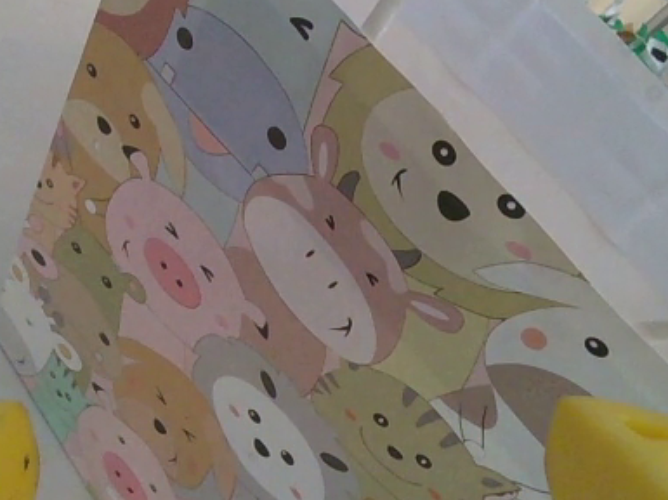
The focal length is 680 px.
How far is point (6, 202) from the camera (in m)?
0.385
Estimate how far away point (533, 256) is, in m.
0.133
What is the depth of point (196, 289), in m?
0.211
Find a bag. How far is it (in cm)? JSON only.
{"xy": [301, 328], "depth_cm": 18.6}
